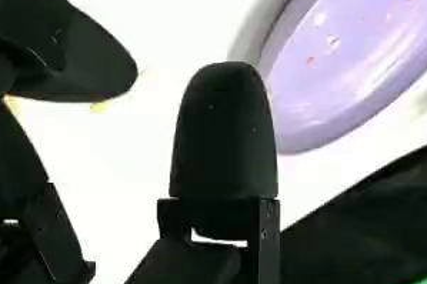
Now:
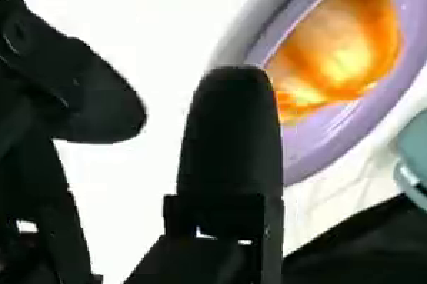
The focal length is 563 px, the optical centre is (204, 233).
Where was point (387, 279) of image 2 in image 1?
[426, 217]
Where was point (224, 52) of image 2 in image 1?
[253, 19]
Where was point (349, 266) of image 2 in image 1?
[387, 204]
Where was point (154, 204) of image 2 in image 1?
hidden
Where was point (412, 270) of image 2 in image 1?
out of view
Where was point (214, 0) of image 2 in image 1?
out of view
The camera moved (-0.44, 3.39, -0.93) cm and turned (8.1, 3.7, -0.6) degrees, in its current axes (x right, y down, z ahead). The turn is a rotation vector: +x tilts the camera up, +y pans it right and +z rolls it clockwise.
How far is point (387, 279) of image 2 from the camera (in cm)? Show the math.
Same point in image 1: (426, 217)
Lens distortion: small
Without the rotation = (426, 217) rotated by (-8.1, -3.7, 0.6) degrees = (386, 298)
Disparity in y = 298 - 279 = 19 px
Pixels from centre = 298 - 233 = 65 px
Depth = (focal length * move down - pixels from centre * move ahead) / disparity = (563 * 3.39 - 65 * (-0.93)) / 19 = (1908.57 - (-60.45)) / 19 = 1969.02 / 19 = 103.6 cm
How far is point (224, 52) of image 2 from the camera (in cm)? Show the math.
Same point in image 1: (253, 19)
Lens distortion: small
Without the rotation = (253, 19) rotated by (-8.1, -3.7, 0.6) degrees = (217, 107)
Disparity in y = 107 - 52 = 55 px
Pixels from centre = 107 - 233 = -126 px
Depth = (focal length * move down - pixels from centre * move ahead) / disparity = (563 * 3.39 - (-126) * (-0.93)) / 55 = (1908.57 - 117.18) / 55 = 1791.39 / 55 = 32.6 cm
